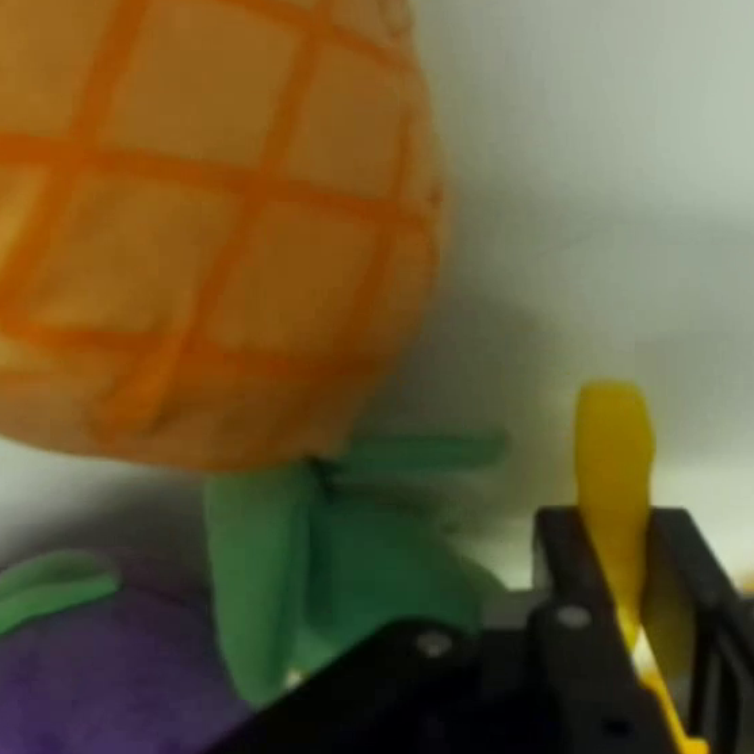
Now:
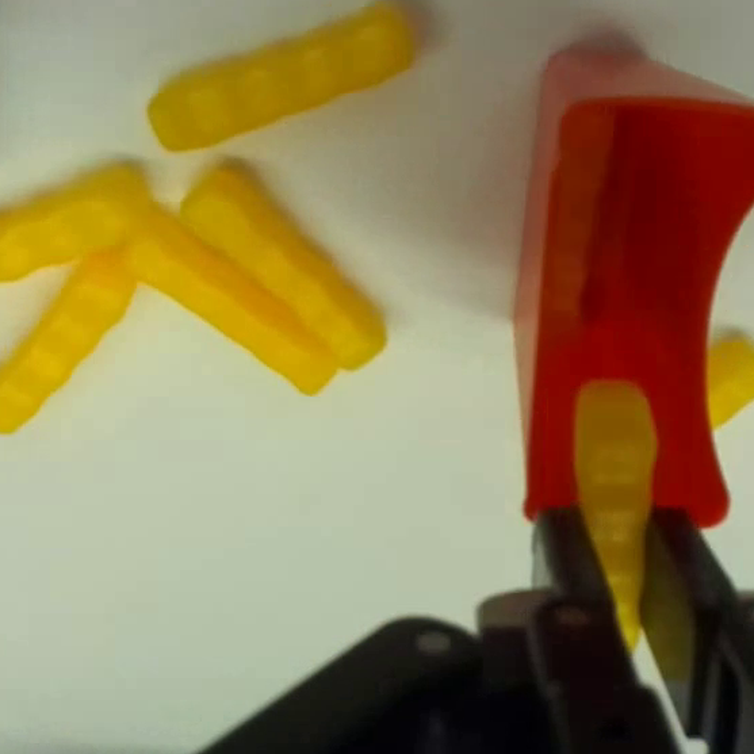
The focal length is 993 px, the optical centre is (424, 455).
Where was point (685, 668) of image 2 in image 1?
on the gripper
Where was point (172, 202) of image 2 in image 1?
hidden
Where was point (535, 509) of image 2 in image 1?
moved
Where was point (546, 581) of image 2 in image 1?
on the gripper
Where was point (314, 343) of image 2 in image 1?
out of view
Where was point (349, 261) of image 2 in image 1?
out of view
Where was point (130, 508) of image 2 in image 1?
out of view
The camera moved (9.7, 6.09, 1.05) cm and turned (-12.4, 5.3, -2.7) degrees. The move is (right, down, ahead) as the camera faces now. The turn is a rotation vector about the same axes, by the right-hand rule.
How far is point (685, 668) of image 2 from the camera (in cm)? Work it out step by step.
Match in image 1: it moves with the camera, so can't triangulate
Estimated depth ≈ 14.3 cm
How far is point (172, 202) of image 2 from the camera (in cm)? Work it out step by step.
Match in image 1: hidden, so can't triangulate
Estimated depth ≈ 21.2 cm
